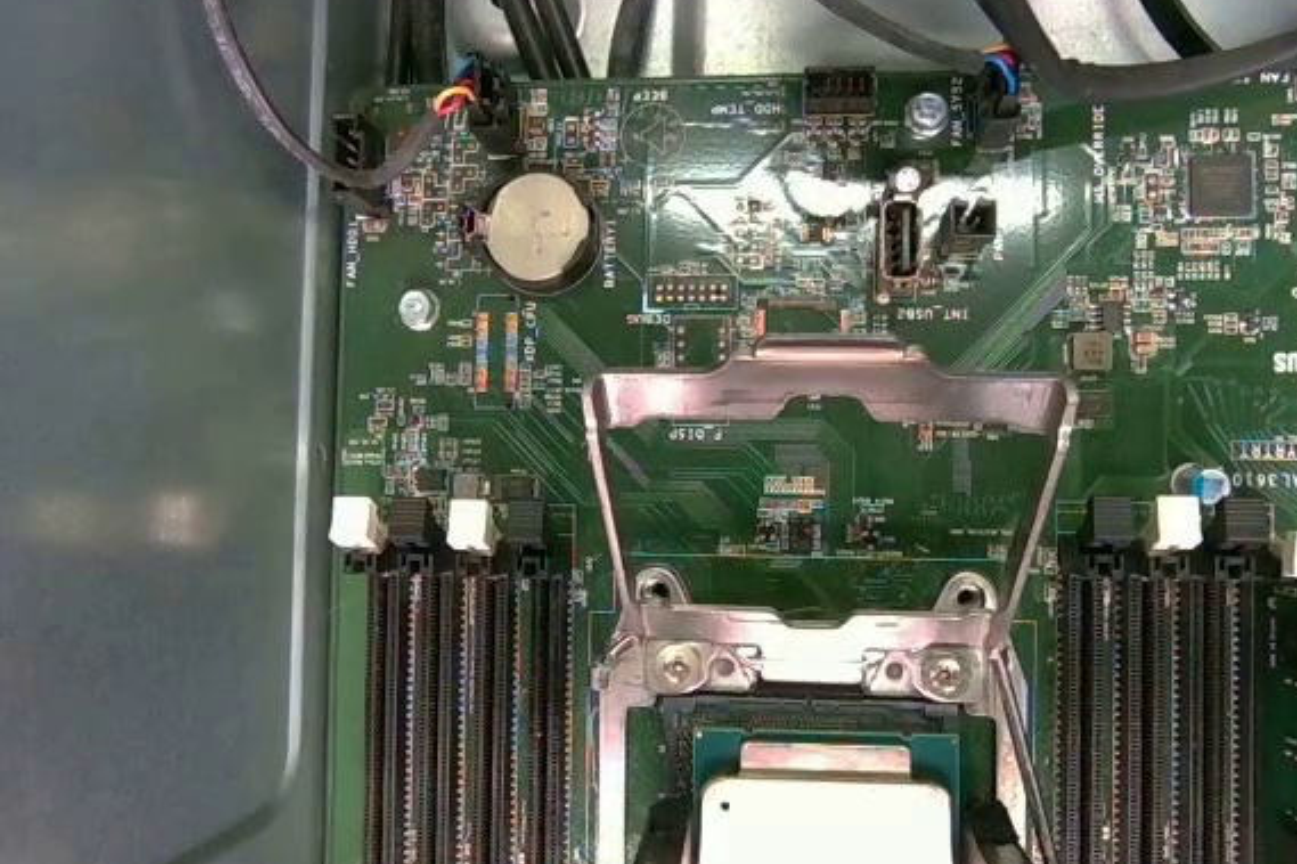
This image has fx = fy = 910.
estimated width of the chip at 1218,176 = 1 centimetre
